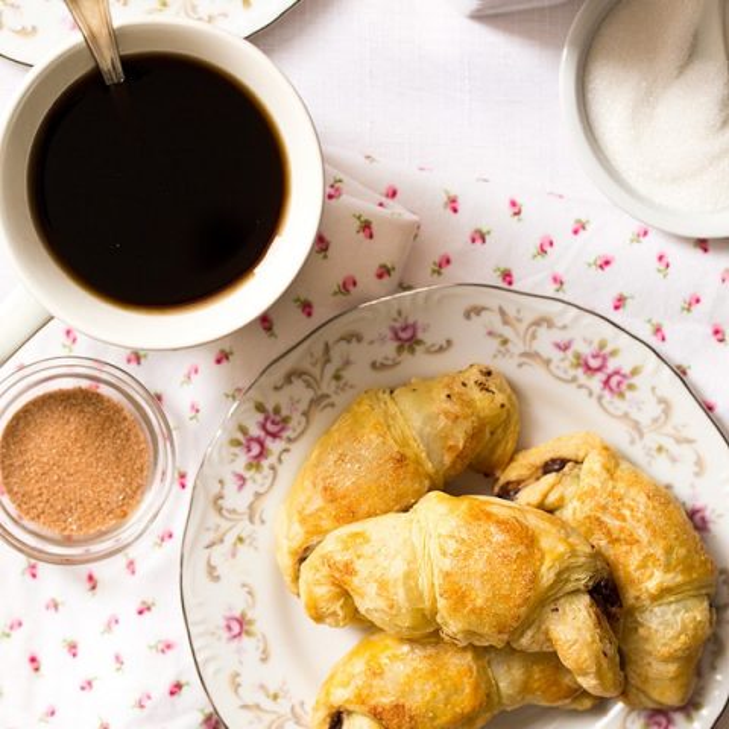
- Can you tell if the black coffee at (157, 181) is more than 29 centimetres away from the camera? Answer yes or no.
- yes
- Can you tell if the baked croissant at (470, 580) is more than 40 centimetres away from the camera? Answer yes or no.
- yes
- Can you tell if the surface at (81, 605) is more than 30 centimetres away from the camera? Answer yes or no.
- yes
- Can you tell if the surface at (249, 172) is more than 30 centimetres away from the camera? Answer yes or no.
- yes
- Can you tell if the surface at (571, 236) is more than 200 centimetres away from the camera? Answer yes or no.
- no
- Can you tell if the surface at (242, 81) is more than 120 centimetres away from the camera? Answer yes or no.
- no
